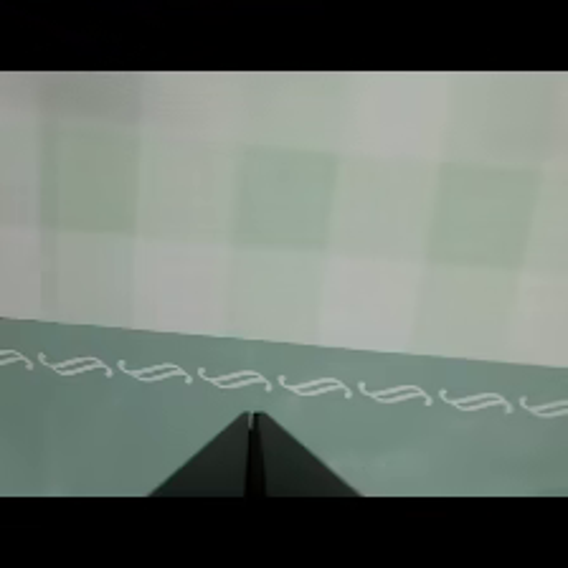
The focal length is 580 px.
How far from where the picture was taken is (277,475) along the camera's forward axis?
0.144 metres

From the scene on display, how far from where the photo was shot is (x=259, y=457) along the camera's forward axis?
16.9 centimetres
